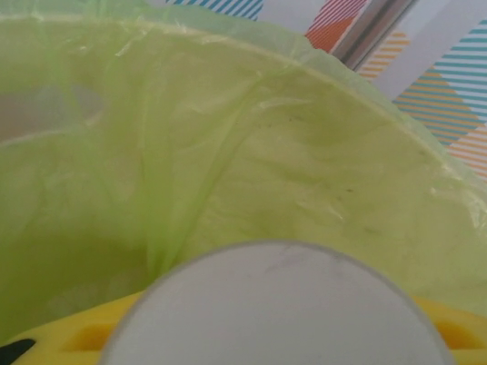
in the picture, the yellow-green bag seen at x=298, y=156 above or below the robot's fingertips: above
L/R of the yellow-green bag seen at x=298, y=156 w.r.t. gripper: right
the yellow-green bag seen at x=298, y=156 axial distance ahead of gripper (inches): 3.1
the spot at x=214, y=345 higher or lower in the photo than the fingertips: lower
